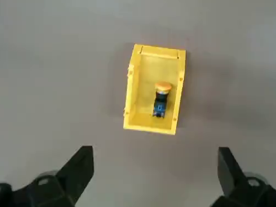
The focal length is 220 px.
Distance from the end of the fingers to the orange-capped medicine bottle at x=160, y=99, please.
33.9 cm
